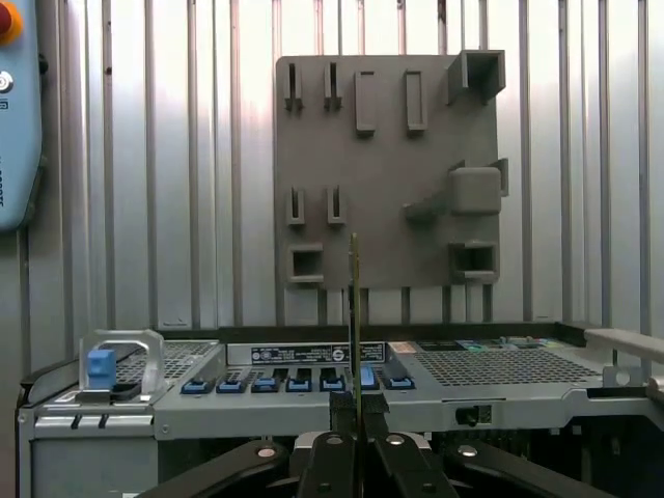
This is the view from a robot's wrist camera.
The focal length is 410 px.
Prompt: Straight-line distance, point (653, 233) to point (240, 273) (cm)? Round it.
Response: roughly 40cm

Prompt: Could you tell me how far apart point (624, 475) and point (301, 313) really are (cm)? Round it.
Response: roughly 30cm

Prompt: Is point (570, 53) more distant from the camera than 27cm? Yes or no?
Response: yes

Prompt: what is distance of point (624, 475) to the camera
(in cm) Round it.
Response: roughly 33cm

